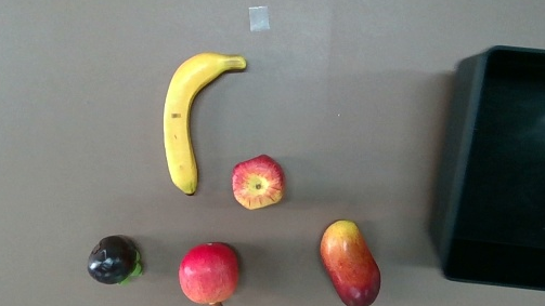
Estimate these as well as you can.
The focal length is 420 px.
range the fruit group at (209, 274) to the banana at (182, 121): 19.3 centimetres
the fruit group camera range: 52.2 centimetres
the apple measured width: 6.5 centimetres
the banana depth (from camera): 52.6 centimetres
